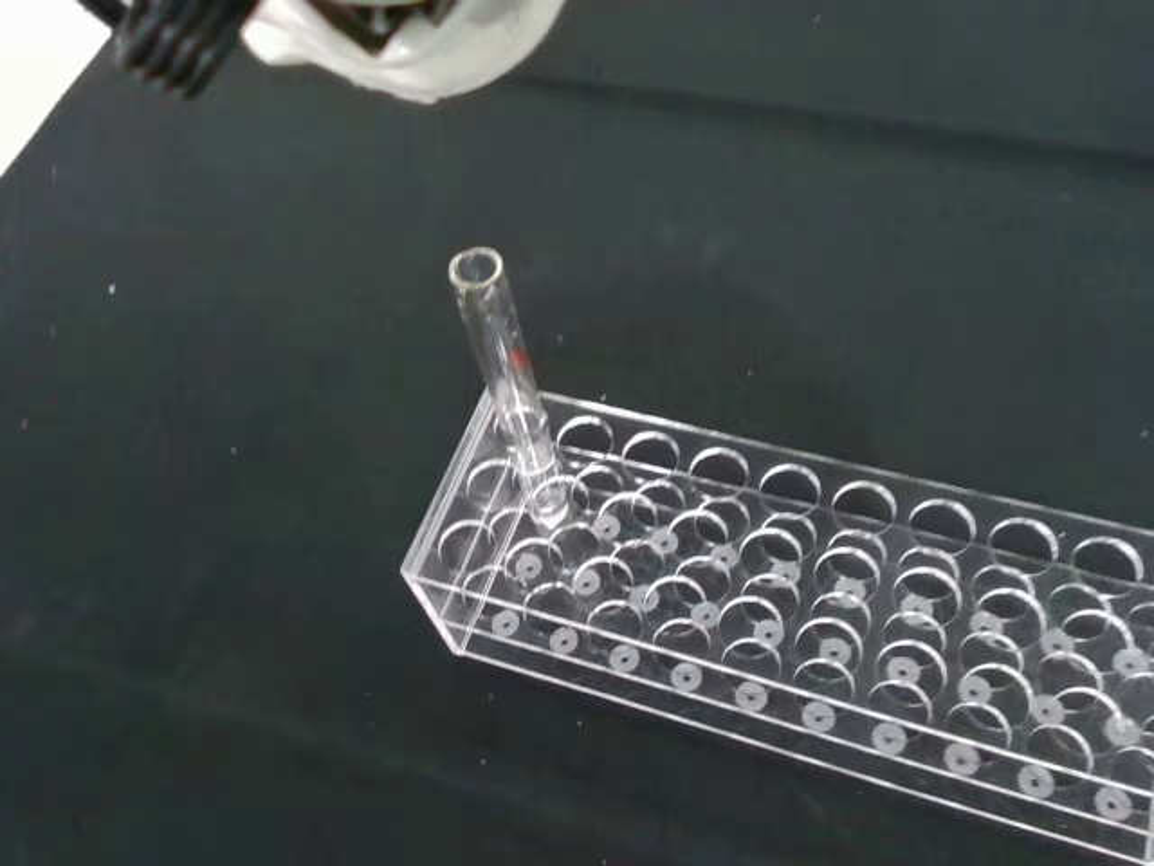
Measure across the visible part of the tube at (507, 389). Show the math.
True size ≈ 1.5 cm
Edge pixels: (490, 395), (534, 382)
Apparent size = √((534 - 490)² + (395 - 382)²) = 46 px
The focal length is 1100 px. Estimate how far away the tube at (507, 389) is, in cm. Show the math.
Depth = focal length × true size / apparent size = 1100 × 1.5 / 46 = 35.9 cm
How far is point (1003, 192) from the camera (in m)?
0.505
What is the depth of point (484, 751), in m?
0.396
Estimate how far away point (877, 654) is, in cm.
39.3
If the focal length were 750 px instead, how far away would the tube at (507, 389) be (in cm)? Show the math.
Depth = focal length × true size / apparent size = 750 × 1.5 / 46 = 24.5 cm
